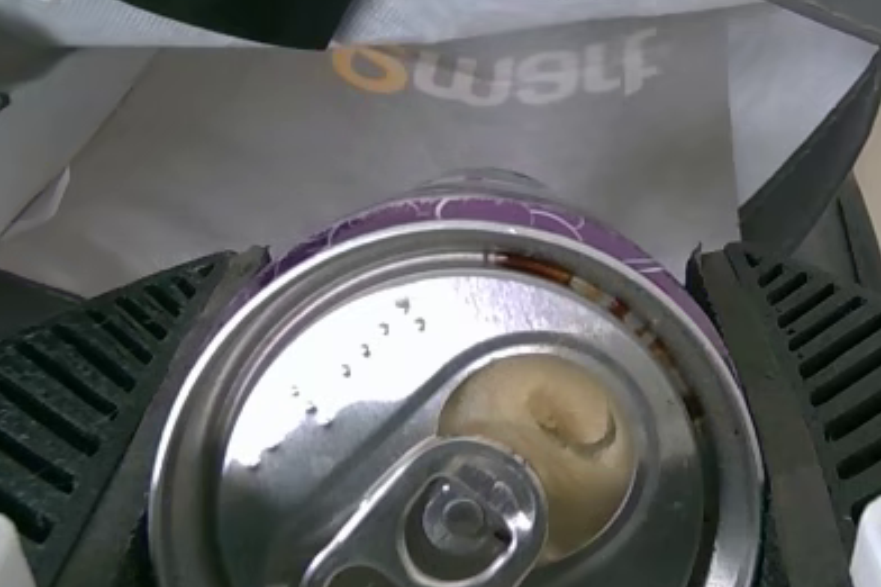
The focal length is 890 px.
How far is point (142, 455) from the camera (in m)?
0.082
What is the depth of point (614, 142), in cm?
39.0
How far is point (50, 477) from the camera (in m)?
0.079
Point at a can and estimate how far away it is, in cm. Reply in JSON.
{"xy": [455, 502], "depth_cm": 7.9}
